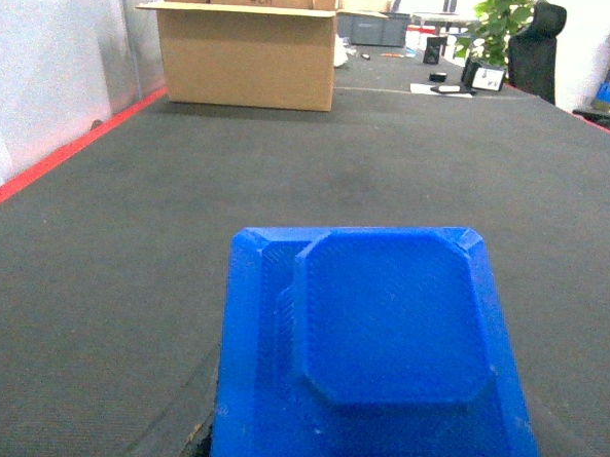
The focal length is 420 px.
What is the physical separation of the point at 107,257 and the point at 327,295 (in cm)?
50.7

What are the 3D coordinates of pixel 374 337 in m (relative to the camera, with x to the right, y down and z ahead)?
(0.011, 0.017, 0.062)

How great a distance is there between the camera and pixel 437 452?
60 mm

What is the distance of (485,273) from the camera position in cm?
6.9

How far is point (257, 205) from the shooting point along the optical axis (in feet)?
2.116

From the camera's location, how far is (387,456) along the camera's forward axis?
0.060 m

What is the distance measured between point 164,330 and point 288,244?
0.372 m

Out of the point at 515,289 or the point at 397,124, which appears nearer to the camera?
the point at 515,289

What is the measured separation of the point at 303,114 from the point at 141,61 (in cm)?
51.9

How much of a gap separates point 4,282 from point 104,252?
0.105m

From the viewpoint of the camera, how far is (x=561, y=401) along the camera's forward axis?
341mm

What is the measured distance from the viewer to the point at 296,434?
0.196 feet

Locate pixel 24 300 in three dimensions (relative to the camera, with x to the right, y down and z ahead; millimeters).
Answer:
(-290, 75, 432)

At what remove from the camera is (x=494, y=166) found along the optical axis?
858mm

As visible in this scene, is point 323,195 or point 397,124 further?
point 397,124

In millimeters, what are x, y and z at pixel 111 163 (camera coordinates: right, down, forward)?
(-355, -119, 777)

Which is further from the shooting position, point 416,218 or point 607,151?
point 607,151

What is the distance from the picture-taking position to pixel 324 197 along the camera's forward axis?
682 millimetres

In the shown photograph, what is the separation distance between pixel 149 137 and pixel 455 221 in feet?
2.177

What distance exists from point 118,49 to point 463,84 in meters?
1.272

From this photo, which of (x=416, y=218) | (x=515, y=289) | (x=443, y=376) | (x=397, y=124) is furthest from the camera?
(x=397, y=124)

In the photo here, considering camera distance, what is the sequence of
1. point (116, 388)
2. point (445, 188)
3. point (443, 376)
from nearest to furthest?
point (443, 376), point (116, 388), point (445, 188)

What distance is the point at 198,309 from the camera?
430 millimetres
